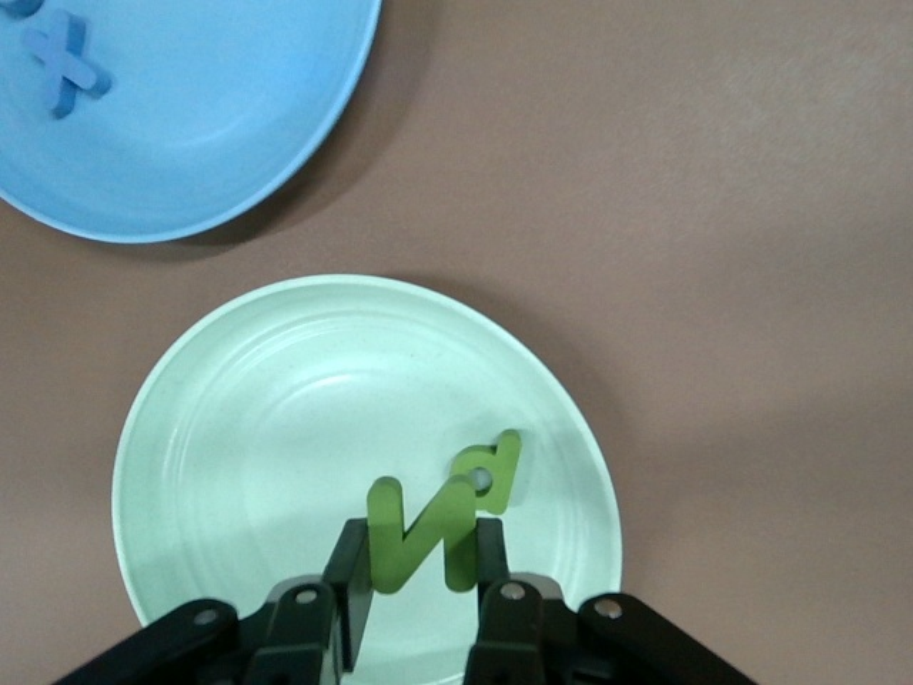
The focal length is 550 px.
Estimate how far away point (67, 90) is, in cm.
22.4
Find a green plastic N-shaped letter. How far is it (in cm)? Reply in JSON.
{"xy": [397, 548], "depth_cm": 14.7}
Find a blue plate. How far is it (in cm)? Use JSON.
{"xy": [226, 93], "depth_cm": 21.7}
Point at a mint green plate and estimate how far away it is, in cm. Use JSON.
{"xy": [318, 386], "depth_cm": 22.6}
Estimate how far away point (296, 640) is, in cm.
9.8
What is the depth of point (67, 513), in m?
0.259
